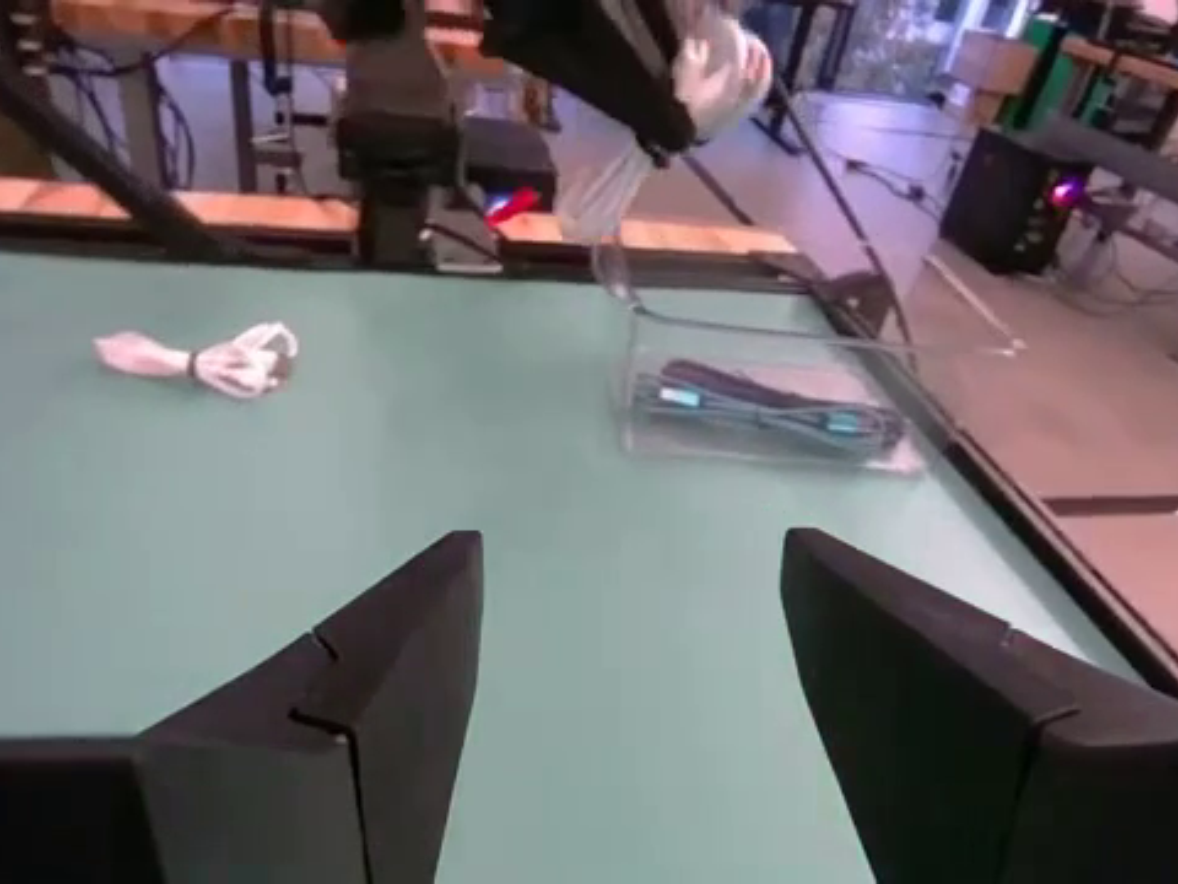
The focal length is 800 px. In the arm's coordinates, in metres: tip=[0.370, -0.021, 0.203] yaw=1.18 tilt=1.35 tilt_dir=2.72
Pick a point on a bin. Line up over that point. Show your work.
Bin: pixel (766, 394)
Spot straight below the gripper: below the picture
Offset right in the picture ~ 0.123 m
Offset up in the picture ~ 0.335 m
Picture right, in the arm's axes = (cos(yaw), sin(yaw)) = (cos(1.18), sin(1.18)) = (0.381, 0.925)
Picture up, in the arm's axes = (-sin(yaw), cos(yaw)) = (-0.925, 0.381)
Move = offset right * picture right + offset up * picture up = 0.123 * (0.381, 0.925) + 0.335 * (-0.925, 0.381) = (-0.263, 0.241) m
Goal = tip + move = (0.370, -0.021) + (-0.263, 0.241) = (0.107, 0.220) m
Length of the move = sqrt((-0.263)**2 + 0.241**2) = 0.357 m
Already lined up (within 0.02 m)? 0.357 >= 0.02, so no
